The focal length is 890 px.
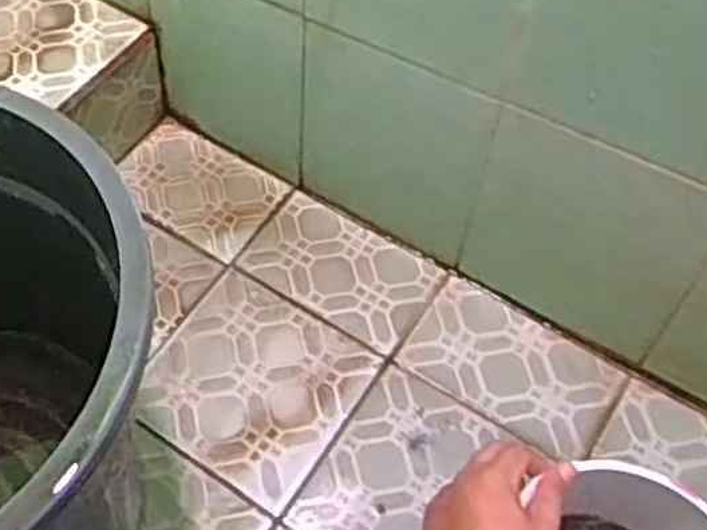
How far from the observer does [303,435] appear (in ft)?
2.903

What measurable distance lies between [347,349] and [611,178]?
0.312 meters

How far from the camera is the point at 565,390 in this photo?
94.9 cm

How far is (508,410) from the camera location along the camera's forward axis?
3.050 ft

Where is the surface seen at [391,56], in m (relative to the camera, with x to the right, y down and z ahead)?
(0.030, -0.190, 0.819)

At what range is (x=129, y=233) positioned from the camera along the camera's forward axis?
538mm

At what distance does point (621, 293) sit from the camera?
90.7 centimetres

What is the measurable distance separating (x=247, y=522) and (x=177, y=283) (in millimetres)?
273

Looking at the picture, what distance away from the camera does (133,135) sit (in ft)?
3.414

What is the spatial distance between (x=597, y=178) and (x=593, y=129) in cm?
5.7

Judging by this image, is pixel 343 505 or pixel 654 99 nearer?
pixel 654 99

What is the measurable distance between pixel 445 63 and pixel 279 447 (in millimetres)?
395

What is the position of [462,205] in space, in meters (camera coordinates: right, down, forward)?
(0.103, -0.061, 0.924)

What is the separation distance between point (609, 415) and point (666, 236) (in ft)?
0.681

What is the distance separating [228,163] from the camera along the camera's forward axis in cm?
105.9

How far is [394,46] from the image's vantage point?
31.78 inches

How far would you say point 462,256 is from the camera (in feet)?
3.206

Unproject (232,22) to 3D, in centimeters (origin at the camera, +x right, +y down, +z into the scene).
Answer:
(-12.8, -25.0, 90.0)

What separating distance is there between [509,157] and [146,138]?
0.462 metres
